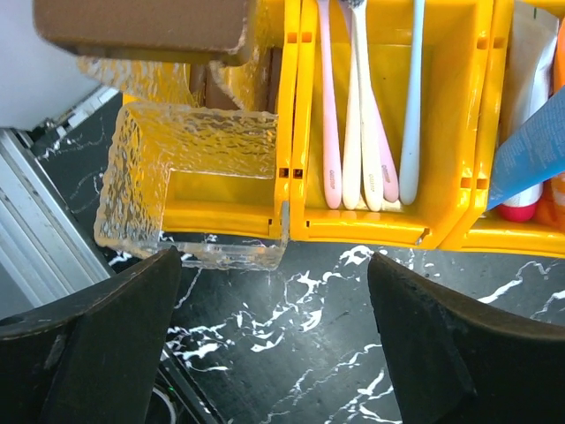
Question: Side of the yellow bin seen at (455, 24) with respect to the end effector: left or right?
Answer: Right

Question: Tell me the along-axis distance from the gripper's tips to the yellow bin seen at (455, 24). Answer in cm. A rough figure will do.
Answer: 17 centimeters

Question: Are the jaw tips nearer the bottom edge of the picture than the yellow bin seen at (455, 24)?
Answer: Yes

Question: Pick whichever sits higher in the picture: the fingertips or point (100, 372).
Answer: The fingertips

